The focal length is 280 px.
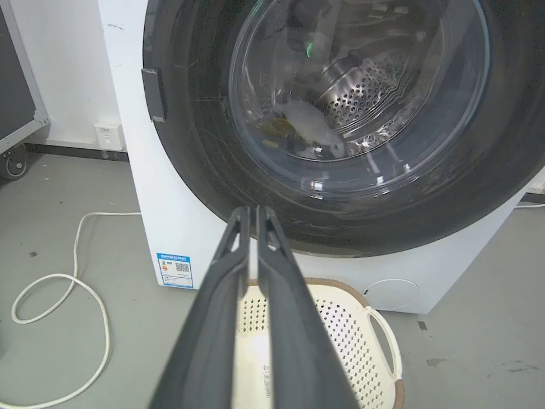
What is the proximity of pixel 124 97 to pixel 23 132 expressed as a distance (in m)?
0.836

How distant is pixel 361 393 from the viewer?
471 millimetres

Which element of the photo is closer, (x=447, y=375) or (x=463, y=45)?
(x=463, y=45)

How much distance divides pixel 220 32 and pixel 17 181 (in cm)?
105.9

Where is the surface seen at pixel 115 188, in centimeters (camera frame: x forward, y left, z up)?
(93.2, 54.9, 5.5)

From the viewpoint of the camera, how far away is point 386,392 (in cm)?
41.3

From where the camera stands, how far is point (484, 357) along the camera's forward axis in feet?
1.973

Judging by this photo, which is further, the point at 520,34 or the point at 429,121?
the point at 429,121

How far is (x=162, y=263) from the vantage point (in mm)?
567

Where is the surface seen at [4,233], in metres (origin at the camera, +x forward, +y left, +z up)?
(0.728, 0.766, -0.083)

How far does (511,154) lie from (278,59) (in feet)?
0.993

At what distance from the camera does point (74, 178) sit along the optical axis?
96.1 centimetres

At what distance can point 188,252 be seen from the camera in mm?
540

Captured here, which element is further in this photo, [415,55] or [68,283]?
[68,283]

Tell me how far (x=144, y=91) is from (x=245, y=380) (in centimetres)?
50.6

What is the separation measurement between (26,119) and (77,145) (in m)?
0.186

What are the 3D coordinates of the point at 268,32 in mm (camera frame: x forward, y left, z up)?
(323, 5, 204)

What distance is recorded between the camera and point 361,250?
0.445 m

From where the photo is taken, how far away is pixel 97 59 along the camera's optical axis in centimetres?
83.6

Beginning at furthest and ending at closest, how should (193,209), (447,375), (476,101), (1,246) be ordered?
(1,246), (447,375), (193,209), (476,101)

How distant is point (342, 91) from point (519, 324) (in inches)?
28.36

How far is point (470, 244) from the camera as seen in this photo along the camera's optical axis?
494mm

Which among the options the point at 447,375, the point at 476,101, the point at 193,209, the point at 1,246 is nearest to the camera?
the point at 476,101
